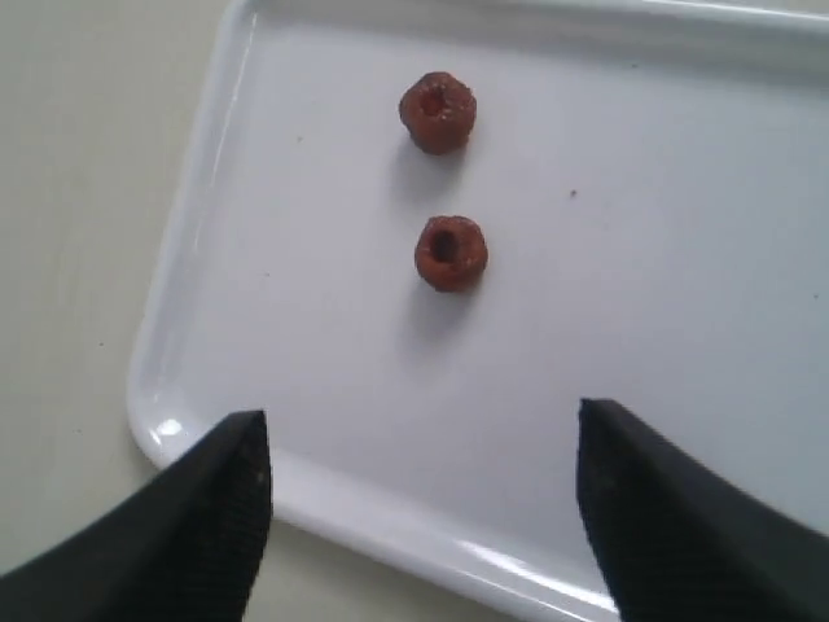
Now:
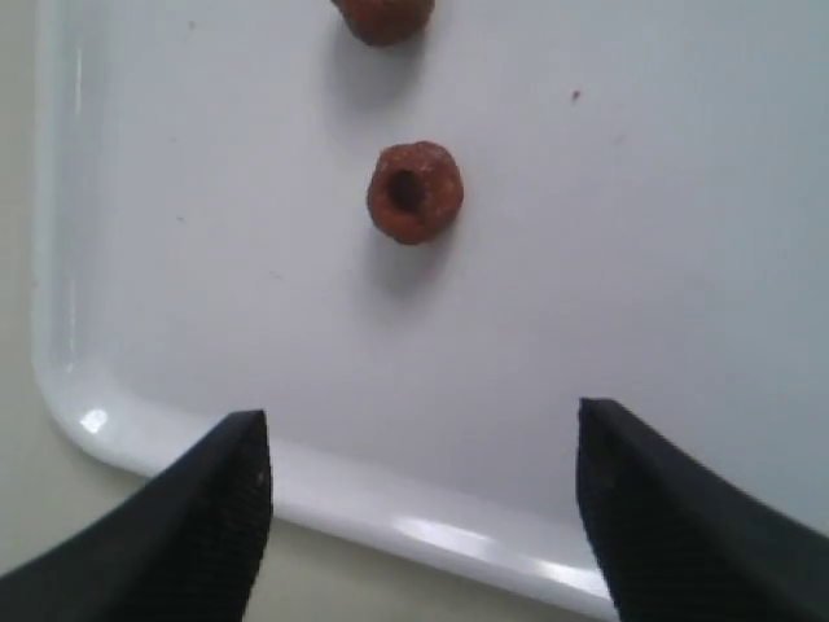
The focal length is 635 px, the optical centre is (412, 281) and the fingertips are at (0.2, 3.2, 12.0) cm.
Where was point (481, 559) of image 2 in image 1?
[489, 582]
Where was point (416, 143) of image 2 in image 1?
[455, 216]
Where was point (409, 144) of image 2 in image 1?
[450, 216]
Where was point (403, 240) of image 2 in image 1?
[439, 286]
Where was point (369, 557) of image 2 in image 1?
[386, 582]
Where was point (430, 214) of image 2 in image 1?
[462, 262]
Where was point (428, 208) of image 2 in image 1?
[460, 258]
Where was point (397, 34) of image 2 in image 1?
[446, 145]
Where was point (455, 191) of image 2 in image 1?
[482, 250]
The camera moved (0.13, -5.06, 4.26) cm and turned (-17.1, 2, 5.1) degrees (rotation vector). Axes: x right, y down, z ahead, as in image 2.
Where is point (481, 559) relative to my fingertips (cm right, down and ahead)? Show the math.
Match in image 1: (489, 582)
Lens distortion: small
With the camera's turn undone = (489, 582) rotated by (17.1, -2, -5.1) degrees = (477, 367)
Parallax in y = 367 - 559 = -192 px
Pixels from centre = 367 - 281 = 86 px
Depth = (focal length * move down - pixels from centre * move ahead) / parallax = (635 * (-5.06) - 86 * 4.26) / (-192) = (-3213.1 - 366.36) / (-192) = -3579.46 / (-192) = 18.6 cm
Right of the camera = (x - centre x) * depth / focal length = (481 - 412) * 18.6 / 635 = 2.0 cm
Down from the camera = (y - centre y) * depth / focal length = (559 - 281) * 18.6 / 635 = 8.1 cm
Offset = (right, down, depth) - fingertips = (2.0, 8.1, 18.6) - (0.2, 3.2, 12.0) = (1.8, 4.9, 6.6) cm
Is that point where the fingertips would close? no
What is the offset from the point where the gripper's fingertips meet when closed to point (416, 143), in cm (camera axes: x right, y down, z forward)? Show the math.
Match in image 1: (455, 216)
Lens distortion: small
With the camera's turn undone = (455, 216) rotated by (17.1, -2, -5.1) degrees = (420, 10)
Parallax in y = 10 - 143 = -133 px
Pixels from centre = 10 - 281 = -271 px
Depth = (focal length * move down - pixels from centre * move ahead) / parallax = (635 * (-5.06) - (-271) * 4.26) / (-133) = (-3213.1 - (-1154.46)) / (-133) = -2058.64 / (-133) = 15.5 cm
Right of the camera = (x - centre x) * depth / focal length = (416 - 412) * 15.5 / 635 = 0.1 cm
Down from the camera = (y - centre y) * depth / focal length = (143 - 281) * 15.5 / 635 = -3.4 cm
Offset = (right, down, depth) - fingertips = (0.1, -3.4, 15.5) - (0.2, 3.2, 12.0) = (-0.1, -6.6, 3.5) cm
Is that point where the fingertips would close? no
